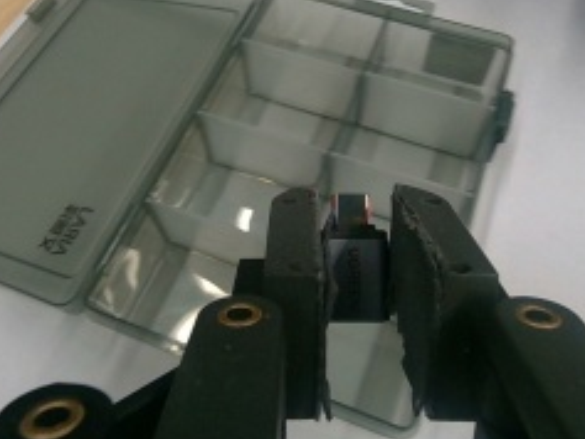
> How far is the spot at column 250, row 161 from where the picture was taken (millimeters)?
263 mm
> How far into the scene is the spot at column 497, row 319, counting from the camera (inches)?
2.7 in
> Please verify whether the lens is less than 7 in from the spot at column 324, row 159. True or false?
false
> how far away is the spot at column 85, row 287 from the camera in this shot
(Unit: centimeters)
21.1 cm
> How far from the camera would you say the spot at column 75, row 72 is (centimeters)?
30.4 cm
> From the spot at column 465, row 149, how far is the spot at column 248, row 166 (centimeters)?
11.1 cm
